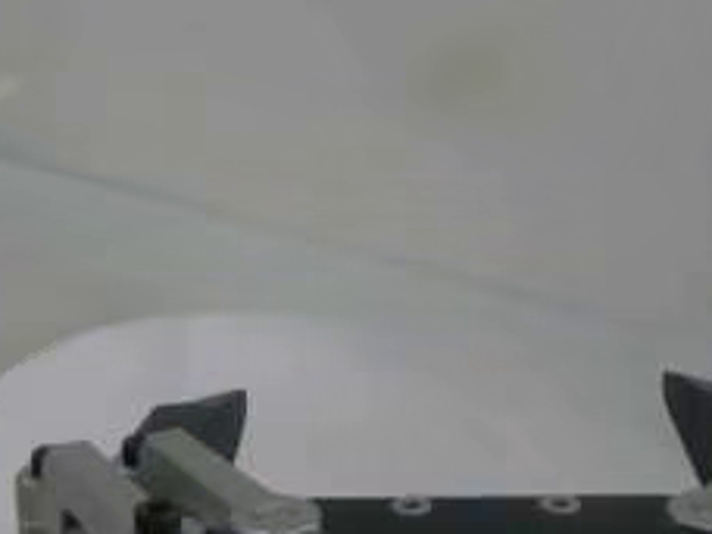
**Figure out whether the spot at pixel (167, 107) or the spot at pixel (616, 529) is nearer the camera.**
the spot at pixel (616, 529)

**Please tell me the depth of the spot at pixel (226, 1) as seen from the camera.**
69.4 cm

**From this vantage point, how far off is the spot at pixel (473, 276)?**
73.5 cm

